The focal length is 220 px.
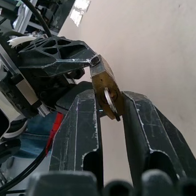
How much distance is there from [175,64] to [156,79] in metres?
0.025

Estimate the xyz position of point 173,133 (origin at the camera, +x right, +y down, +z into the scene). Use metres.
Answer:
(0.024, 0.011, 0.072)

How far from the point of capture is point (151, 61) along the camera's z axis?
0.235 m

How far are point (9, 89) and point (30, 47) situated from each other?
0.038 meters

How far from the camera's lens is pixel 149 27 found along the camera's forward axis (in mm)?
256

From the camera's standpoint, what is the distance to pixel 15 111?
172 millimetres

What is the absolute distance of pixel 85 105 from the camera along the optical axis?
8.0cm

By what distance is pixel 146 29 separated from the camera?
10.19 inches

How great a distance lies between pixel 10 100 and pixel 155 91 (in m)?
0.135

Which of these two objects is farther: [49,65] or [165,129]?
[49,65]

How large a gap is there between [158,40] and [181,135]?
183 millimetres

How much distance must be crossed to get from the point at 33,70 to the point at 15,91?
0.022 m

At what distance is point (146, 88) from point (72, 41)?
0.113m

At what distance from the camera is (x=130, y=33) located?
285 millimetres

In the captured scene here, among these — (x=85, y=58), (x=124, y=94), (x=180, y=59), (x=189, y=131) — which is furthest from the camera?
(x=180, y=59)

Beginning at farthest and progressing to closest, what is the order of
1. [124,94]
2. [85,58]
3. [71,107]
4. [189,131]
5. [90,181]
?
[189,131] > [85,58] > [124,94] > [71,107] > [90,181]

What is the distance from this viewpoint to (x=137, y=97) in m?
0.090

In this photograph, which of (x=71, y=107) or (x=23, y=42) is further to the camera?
(x=23, y=42)

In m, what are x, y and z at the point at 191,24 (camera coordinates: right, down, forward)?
(0.088, -0.069, 0.202)

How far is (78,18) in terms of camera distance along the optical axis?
1.590ft

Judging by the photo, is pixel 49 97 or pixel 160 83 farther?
pixel 160 83

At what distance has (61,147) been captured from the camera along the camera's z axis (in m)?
0.065

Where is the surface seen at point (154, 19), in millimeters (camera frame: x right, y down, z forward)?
(66, -92, 252)
